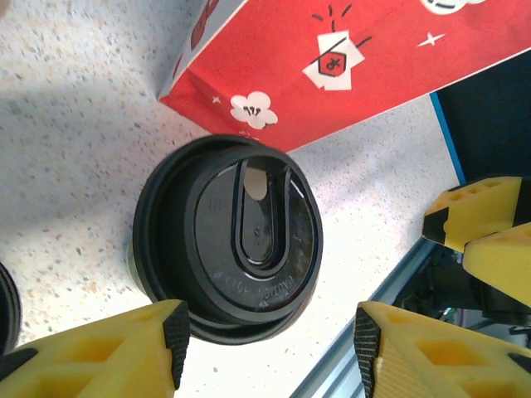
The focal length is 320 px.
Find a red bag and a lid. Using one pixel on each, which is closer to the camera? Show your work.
Red bag: pixel (332, 57), depth ≈ 18.4 cm
Lid: pixel (228, 236), depth ≈ 12.3 cm
Comparison: 12.3 < 18.4
Answer: lid
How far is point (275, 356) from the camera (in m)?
0.280
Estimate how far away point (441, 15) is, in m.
0.151
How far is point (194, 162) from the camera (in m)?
0.125
